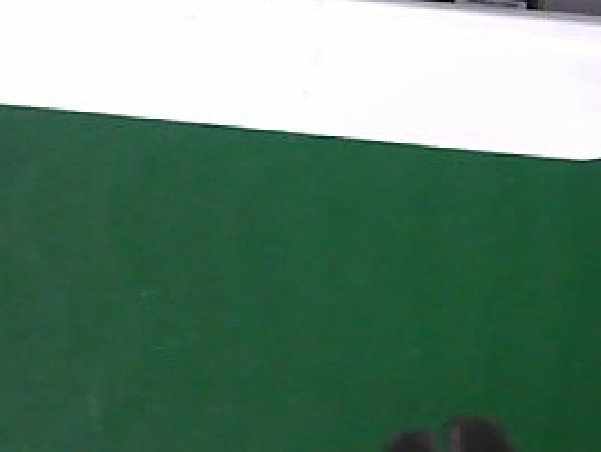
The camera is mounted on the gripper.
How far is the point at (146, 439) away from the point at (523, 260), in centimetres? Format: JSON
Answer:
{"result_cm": 13.3}
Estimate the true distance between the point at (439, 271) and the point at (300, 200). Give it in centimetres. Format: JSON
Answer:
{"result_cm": 5.8}
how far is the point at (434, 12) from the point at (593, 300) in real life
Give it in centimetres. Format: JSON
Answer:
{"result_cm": 26.0}
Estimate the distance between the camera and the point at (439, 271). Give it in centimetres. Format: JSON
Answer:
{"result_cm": 36.2}
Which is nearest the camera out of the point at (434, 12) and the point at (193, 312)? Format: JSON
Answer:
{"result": "point at (193, 312)"}
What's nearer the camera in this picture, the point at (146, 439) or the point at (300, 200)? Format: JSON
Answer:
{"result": "point at (146, 439)"}
